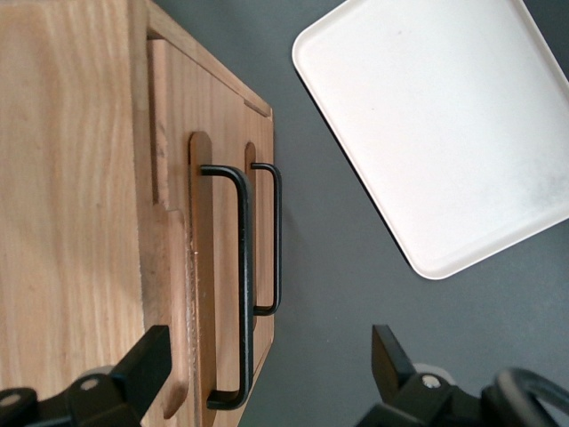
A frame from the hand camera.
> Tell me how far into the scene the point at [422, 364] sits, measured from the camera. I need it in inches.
around 19.4 inches
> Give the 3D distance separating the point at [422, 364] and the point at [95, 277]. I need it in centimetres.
around 47.0 centimetres
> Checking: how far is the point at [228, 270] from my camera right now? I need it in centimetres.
around 28.7 centimetres
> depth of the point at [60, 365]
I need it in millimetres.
around 186 millimetres
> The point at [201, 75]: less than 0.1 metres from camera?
no
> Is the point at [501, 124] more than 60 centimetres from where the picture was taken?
no
